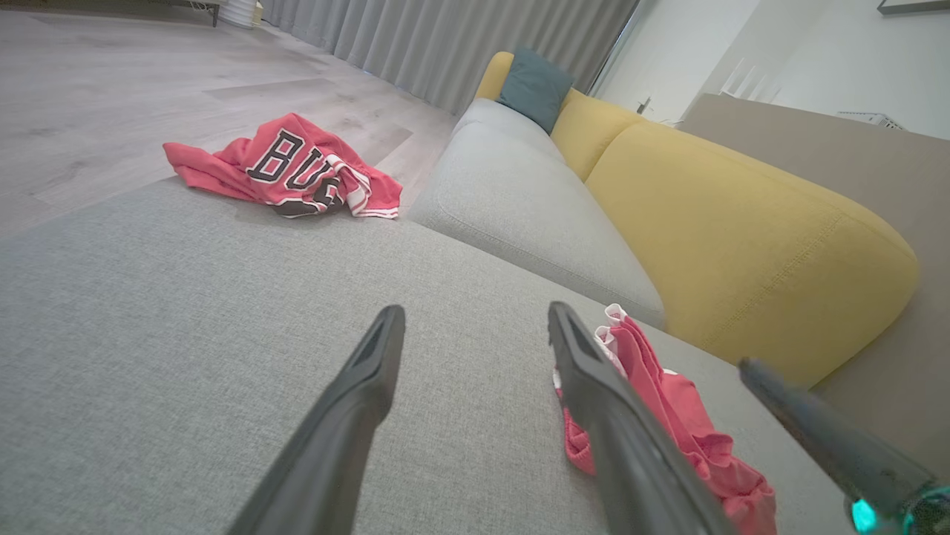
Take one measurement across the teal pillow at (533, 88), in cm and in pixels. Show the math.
Physical span ≈ 42.7 cm
Edge pixels: (509, 72), (560, 105)
Span in the image = √((560 − 509)² + (105 − 72)²) = 61 px
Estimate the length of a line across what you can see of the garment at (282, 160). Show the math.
Physical span ≈ 9.3 cm
Edge pixels: (282, 116), (282, 215)
Span in the image = 215 − 116 = 99 px
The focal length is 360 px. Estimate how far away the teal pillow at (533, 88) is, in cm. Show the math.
Depth = focal length × physical span / span in the image = 360 × 42.7 / 61 = 252.0 cm
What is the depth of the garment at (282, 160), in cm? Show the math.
Depth = focal length × physical span / span in the image = 360 × 9.3 / 99 = 33.8 cm
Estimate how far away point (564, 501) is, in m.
0.230
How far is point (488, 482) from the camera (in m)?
0.220
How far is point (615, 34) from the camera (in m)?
3.156
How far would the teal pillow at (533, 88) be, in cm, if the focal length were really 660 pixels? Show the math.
Depth = focal length × physical span / span in the image = 660 × 42.7 / 61 = 462.0 cm
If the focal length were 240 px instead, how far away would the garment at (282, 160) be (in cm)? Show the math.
Depth = focal length × physical span / span in the image = 240 × 9.3 / 99 = 22.5 cm
